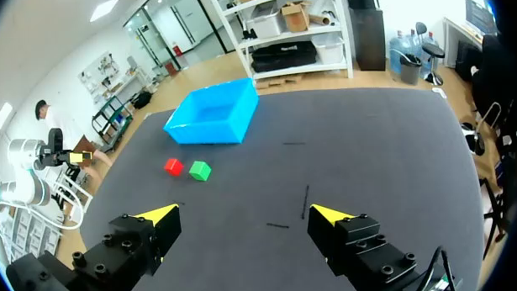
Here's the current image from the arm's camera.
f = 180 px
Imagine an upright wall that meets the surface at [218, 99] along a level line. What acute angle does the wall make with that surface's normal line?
84 degrees
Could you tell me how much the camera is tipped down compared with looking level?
44 degrees
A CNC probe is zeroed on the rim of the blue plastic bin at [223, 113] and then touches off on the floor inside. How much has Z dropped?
7.2 cm
